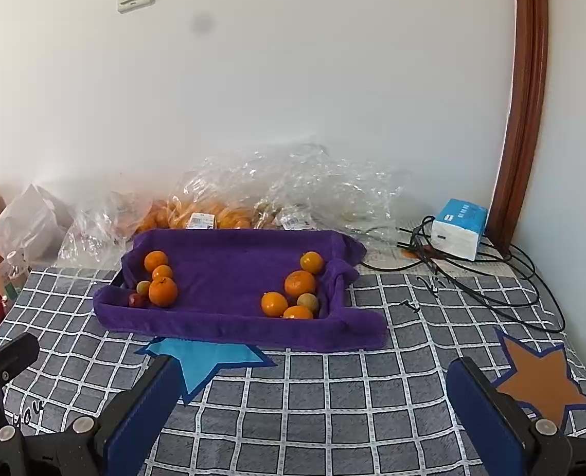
**Question:** Can you tell how far the point at (253, 268) is from the camera?
**Answer:** 486 mm

**Question:** distance the point at (568, 355) and the point at (519, 203)
**Answer:** 379 mm

**Question:** camera to the point at (386, 146) longer than camera to the point at (409, 328)? (Y/N)
**Answer:** Y

**Question:** how far away is the point at (253, 268) from the point at (426, 347)
**Answer:** 278 mm

**Question:** Depth to the point at (568, 355), please.
**Answer:** 295 mm

**Question:** From the camera's point of view, how much farther is the point at (272, 241) than the point at (426, 347)?
**Answer:** 189 mm

**Question:** Distance from the point at (386, 146) to the point at (272, 241)?
**Answer:** 305 mm

